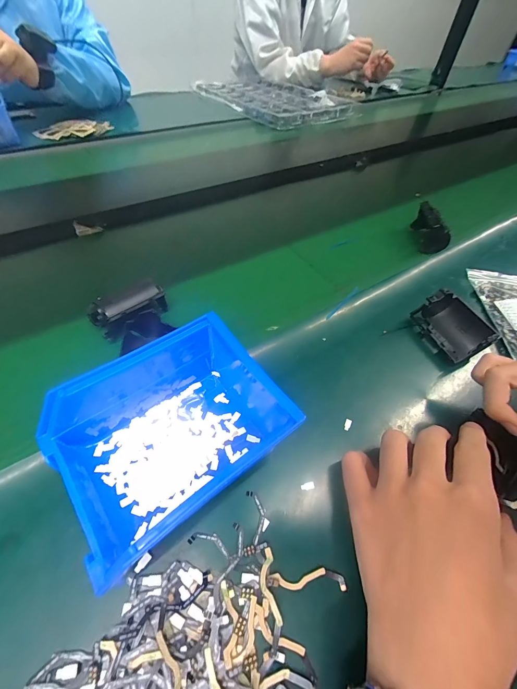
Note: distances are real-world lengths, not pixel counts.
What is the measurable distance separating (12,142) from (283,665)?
85.5cm

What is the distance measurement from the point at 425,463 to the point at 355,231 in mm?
368

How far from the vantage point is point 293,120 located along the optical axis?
28.12 inches

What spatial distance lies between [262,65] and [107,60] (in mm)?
563

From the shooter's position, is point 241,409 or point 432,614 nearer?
point 432,614

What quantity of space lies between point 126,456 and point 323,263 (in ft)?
1.095

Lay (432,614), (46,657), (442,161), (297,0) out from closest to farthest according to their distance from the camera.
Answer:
(432,614), (46,657), (442,161), (297,0)

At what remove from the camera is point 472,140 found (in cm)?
83.0

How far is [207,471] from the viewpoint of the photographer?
220mm

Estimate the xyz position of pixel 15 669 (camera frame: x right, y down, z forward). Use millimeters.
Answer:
(-131, 176, 158)

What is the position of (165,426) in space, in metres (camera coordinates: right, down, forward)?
(-0.075, 0.066, 0.236)

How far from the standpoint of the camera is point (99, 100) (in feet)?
2.345

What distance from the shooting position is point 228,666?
0.529ft

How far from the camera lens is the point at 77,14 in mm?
682

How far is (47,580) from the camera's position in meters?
0.182

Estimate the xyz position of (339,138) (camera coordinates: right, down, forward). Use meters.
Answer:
(0.223, -0.567, 0.802)

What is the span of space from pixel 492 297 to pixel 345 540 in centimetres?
34.1

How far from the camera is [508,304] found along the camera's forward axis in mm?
348

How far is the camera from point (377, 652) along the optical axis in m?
0.147

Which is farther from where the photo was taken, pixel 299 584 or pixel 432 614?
pixel 299 584

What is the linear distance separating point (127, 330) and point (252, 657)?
265 mm

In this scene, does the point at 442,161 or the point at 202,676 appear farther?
the point at 442,161

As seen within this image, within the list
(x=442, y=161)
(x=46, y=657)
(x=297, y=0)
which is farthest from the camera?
(x=297, y=0)
